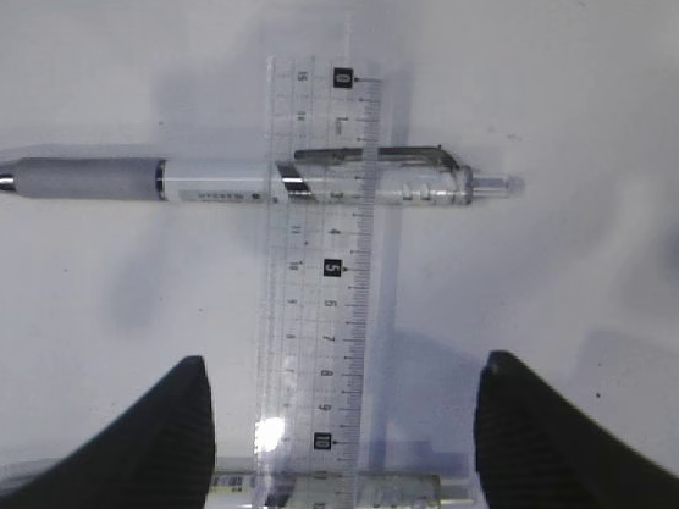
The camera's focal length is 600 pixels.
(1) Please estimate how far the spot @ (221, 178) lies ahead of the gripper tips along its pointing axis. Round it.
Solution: 0.06 m
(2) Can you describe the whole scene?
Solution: A clear ruler lies across two pens on a pale surface, with its zero end at the top of the view. One pen, with a grey grip and a dark clip, is near the top, and the other is partly cut off at the bottom. Two dark gripper fingers reach in from the lower left and lower right.
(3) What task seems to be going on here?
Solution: The gripper seems to be picking up or placing items on the surface, though the exact task isn't clear.
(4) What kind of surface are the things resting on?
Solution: A plain white or pale grey surface
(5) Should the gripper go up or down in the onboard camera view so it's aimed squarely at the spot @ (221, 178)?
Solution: up
